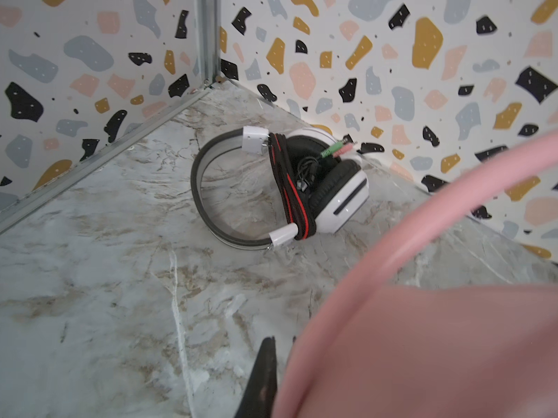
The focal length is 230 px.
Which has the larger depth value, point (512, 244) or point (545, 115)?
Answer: Point (512, 244).
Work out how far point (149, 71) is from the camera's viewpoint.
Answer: 423 millimetres.
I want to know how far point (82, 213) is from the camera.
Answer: 293 millimetres.
